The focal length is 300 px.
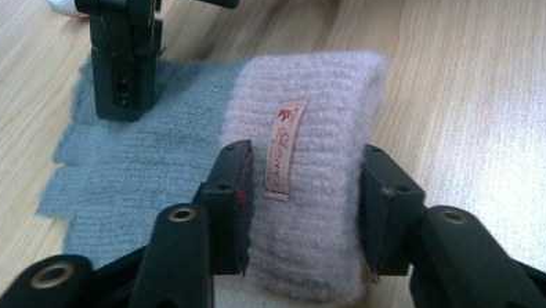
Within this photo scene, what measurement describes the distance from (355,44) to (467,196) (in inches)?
3.35

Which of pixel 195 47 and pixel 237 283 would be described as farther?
pixel 195 47

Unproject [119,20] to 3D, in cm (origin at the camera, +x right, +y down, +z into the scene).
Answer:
(-6.4, -5.6, 12.5)

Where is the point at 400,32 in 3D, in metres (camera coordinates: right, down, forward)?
(0.060, -0.058, 0.142)

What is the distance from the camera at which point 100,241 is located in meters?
0.122

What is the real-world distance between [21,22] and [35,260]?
238 millimetres

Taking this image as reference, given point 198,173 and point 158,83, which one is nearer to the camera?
point 198,173

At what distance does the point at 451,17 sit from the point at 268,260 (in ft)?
0.441

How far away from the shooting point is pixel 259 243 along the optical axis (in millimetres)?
92

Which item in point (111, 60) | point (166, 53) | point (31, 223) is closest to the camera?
point (111, 60)

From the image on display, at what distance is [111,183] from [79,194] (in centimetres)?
2.3

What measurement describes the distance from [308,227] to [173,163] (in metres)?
0.071

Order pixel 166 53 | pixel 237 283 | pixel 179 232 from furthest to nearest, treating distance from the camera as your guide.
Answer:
1. pixel 166 53
2. pixel 237 283
3. pixel 179 232

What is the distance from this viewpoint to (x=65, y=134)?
0.173 meters

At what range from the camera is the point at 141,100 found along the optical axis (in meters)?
0.149

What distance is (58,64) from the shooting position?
0.220m

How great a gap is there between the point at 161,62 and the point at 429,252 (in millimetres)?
164

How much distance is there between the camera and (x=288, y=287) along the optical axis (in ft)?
0.297

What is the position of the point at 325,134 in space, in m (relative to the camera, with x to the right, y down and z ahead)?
(0.016, -0.006, 0.090)

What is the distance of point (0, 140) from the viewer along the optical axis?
199 mm

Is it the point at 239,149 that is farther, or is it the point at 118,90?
the point at 118,90

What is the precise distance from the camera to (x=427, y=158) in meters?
0.113

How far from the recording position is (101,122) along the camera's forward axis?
16.6cm
